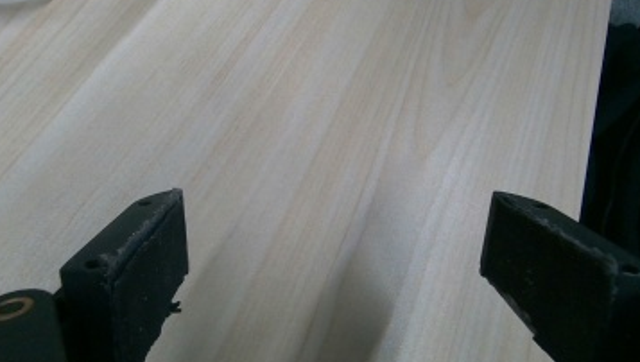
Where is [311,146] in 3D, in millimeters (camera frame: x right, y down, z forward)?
(-3, -13, 143)

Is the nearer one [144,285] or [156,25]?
[144,285]

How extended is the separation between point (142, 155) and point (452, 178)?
11.4cm

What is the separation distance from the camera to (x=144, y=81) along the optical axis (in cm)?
13.7

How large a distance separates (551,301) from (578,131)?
0.130 meters

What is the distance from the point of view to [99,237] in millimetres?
69

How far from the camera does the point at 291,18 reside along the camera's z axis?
161 millimetres

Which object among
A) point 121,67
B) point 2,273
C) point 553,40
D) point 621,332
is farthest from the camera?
point 553,40

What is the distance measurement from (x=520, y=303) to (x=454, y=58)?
0.121 m

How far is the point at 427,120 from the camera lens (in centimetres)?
15.9

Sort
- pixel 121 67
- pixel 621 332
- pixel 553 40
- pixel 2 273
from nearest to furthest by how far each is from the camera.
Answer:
pixel 621 332 < pixel 2 273 < pixel 121 67 < pixel 553 40

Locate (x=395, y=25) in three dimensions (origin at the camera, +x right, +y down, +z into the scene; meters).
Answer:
(0.033, -0.068, 0.173)

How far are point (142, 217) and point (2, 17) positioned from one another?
0.376 feet

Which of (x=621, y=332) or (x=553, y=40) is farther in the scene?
(x=553, y=40)

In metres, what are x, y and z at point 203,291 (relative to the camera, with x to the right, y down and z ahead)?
(-0.036, 0.034, 0.118)

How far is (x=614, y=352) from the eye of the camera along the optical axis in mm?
65

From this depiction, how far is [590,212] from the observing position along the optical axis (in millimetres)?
214

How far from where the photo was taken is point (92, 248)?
6.6cm

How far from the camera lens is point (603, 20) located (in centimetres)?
20.8

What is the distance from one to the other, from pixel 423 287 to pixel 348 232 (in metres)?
0.032

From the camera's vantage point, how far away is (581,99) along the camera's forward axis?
18.4 cm

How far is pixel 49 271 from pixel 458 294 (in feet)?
0.429

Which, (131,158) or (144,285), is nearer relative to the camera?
(144,285)
